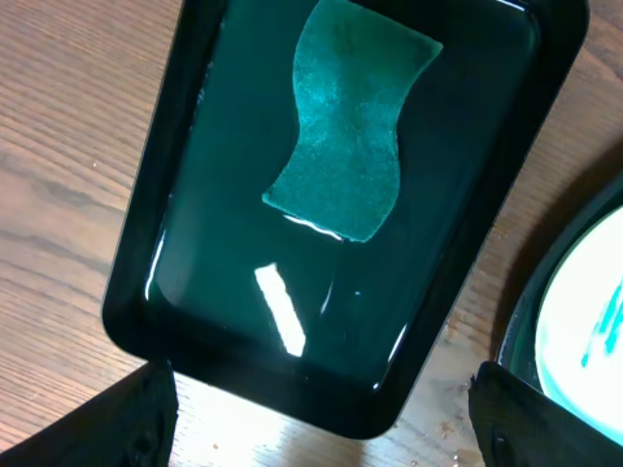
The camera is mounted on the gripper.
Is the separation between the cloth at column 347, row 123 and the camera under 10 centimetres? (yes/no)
No
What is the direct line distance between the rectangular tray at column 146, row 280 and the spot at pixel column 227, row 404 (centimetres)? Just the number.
10.6
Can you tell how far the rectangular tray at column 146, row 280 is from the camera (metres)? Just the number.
0.280
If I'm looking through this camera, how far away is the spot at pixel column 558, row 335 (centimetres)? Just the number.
25.9
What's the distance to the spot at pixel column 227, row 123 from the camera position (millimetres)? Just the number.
256
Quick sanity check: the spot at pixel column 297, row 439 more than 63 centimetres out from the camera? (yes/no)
No
